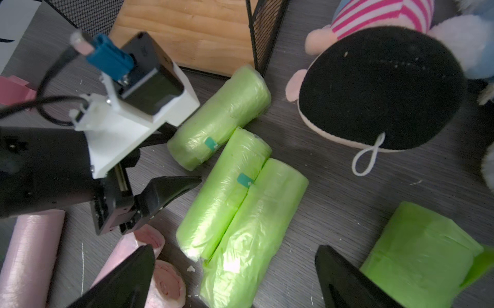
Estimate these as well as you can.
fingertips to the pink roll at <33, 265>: 13.1 in
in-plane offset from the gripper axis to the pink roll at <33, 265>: left 11.2 in, down 5.8 in
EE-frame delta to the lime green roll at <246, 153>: right 0.3 in, up 0.3 in, forward 4.0 in
